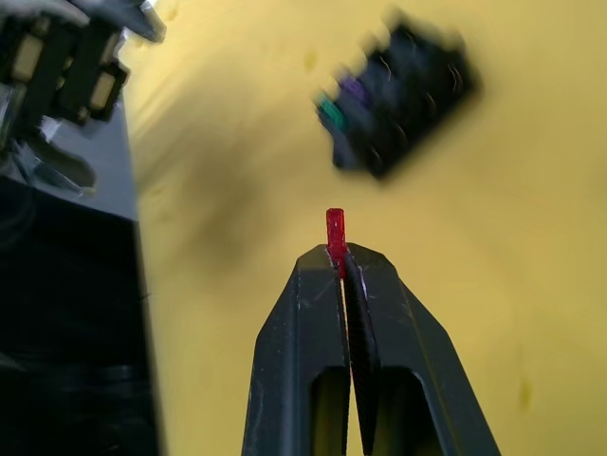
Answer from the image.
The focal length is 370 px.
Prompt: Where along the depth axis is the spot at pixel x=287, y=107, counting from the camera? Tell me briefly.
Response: Roughly 9.2 inches from the viewpoint.

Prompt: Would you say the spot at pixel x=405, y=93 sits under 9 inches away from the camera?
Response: Yes.

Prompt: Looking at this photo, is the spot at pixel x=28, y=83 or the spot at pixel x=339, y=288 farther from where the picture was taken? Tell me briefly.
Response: The spot at pixel x=28, y=83, by depth.

